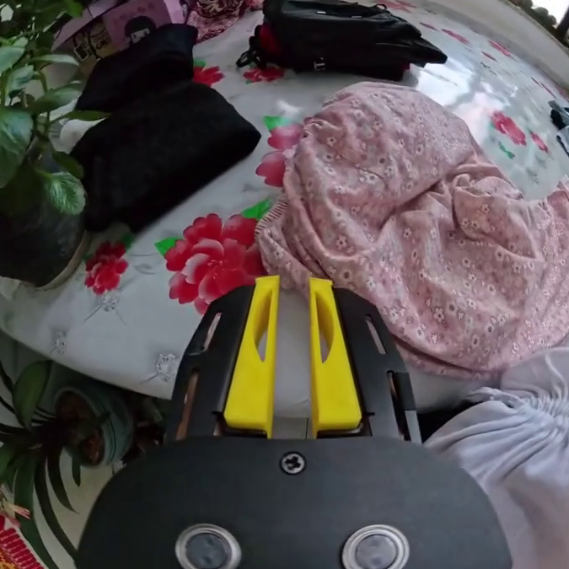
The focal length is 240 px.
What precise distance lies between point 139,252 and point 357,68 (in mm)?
511

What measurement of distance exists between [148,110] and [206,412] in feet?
1.437

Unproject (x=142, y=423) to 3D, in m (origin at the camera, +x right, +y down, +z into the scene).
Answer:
(-0.622, 0.601, 0.817)

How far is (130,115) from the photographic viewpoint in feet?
0.931

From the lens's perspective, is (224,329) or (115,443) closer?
(224,329)

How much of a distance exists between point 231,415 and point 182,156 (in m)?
0.301

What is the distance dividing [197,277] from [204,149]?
6.37 inches

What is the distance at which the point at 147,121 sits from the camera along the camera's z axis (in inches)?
10.96

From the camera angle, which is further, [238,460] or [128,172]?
[128,172]

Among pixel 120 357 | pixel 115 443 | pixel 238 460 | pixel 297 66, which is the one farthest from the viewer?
pixel 115 443

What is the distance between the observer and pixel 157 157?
25.9 centimetres

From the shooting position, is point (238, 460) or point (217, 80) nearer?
point (238, 460)

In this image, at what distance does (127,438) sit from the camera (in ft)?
1.801

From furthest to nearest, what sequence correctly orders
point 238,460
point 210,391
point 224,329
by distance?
point 224,329 → point 210,391 → point 238,460

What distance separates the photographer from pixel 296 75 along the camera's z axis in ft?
1.157

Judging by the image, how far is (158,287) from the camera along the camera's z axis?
261 mm

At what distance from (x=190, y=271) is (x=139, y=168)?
15.8 centimetres

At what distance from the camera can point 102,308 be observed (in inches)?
10.02

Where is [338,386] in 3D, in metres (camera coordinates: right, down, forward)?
(0.017, 0.033, 0.071)

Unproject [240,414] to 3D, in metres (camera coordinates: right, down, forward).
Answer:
(-0.013, 0.038, 0.064)

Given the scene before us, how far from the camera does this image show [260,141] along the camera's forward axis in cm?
30.8

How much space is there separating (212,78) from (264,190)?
32.4 centimetres

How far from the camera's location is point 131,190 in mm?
248
